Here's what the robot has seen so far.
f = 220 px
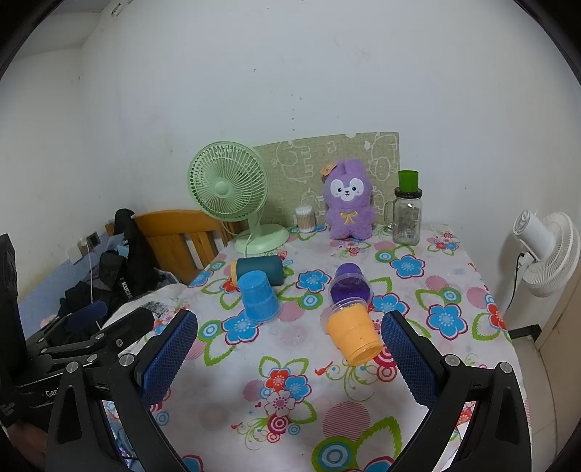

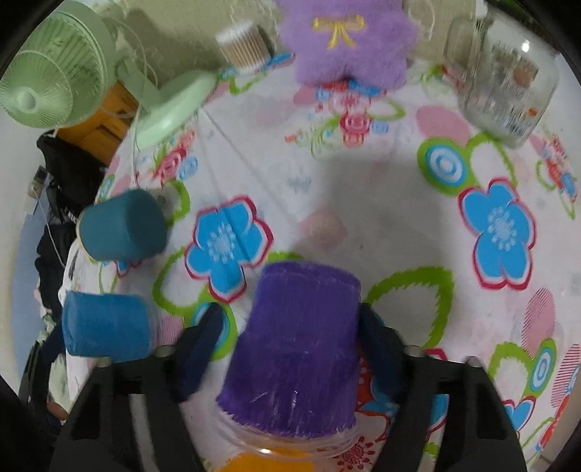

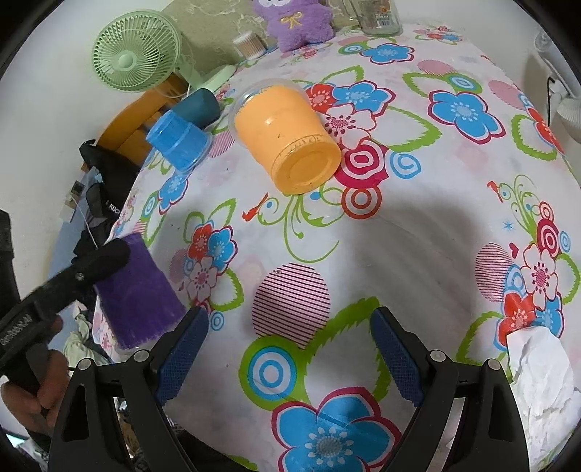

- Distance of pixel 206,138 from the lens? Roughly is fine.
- 27 cm
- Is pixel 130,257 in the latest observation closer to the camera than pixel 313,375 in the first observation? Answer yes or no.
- yes
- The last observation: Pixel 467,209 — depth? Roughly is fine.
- 11 cm
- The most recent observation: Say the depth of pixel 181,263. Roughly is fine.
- 22 cm
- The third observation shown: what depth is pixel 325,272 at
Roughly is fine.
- 15 cm
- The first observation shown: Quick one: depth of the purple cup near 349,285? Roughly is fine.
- 38 cm
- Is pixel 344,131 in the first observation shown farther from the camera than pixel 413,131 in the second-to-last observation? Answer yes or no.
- yes
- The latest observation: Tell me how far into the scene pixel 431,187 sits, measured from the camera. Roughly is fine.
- 13 cm
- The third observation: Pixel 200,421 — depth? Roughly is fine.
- 14 cm
